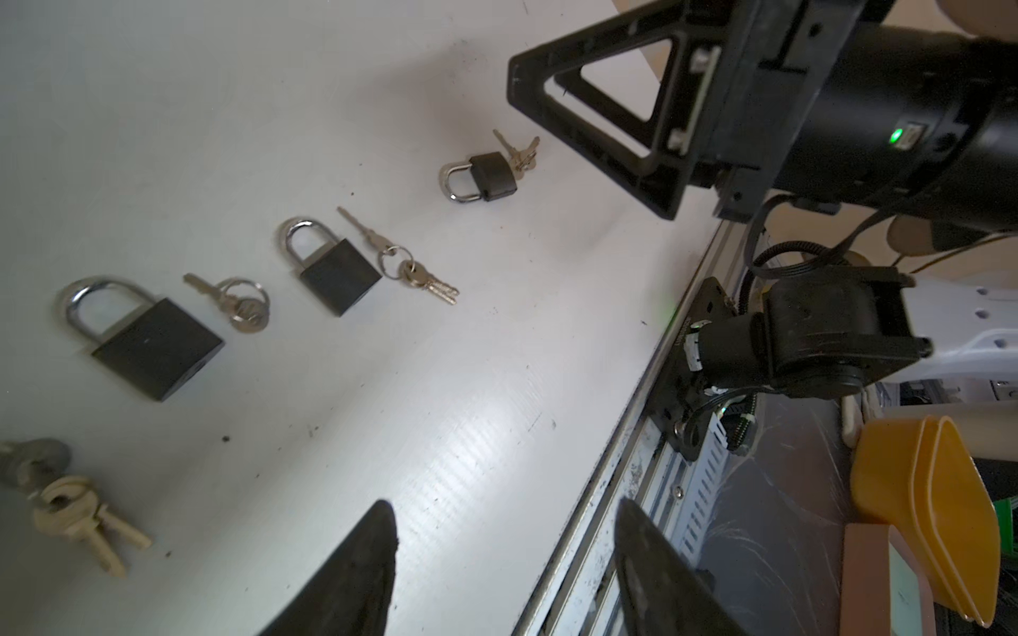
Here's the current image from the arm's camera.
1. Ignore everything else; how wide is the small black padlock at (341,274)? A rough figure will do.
My estimate is 31 millimetres.
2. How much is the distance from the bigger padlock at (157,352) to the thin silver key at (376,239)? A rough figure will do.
They're about 111 millimetres apart.
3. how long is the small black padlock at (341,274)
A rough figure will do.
About 55 millimetres, I think.
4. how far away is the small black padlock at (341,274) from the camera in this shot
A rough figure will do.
The small black padlock at (341,274) sits about 193 millimetres away.
